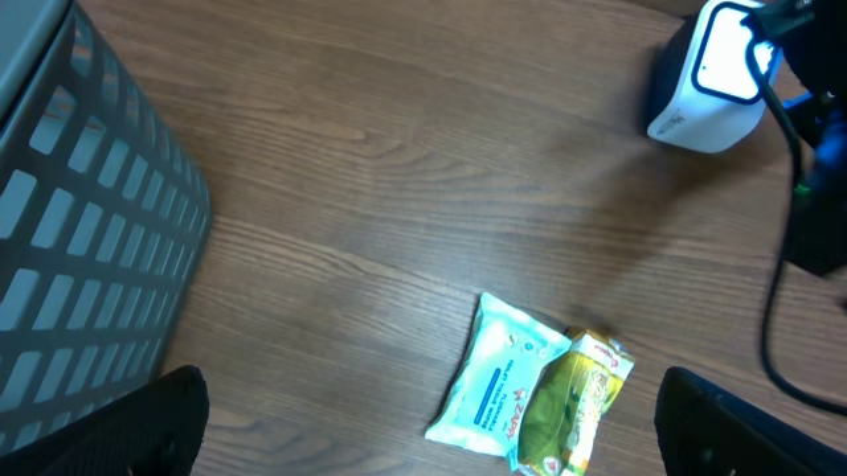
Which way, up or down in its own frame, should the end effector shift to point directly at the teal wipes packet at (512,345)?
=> Move down.
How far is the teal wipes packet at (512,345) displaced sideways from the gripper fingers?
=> Estimate: 75mm right.
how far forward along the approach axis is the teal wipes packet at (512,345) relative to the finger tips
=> Approx. 224mm.
